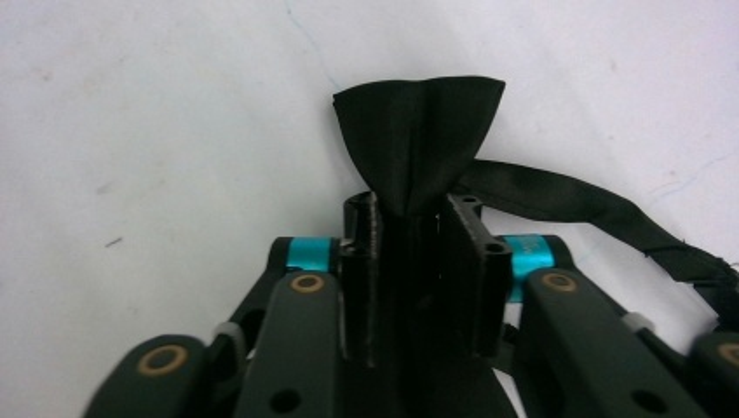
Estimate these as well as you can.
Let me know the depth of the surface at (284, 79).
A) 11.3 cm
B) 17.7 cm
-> A)
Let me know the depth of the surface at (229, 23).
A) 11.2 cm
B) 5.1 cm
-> A)
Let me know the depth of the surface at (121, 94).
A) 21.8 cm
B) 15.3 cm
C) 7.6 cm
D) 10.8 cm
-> D)
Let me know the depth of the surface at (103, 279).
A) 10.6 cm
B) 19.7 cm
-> A)
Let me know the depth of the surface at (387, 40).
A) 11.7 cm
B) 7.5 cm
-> A)
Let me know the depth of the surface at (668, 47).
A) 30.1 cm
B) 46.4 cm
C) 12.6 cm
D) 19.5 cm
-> C)
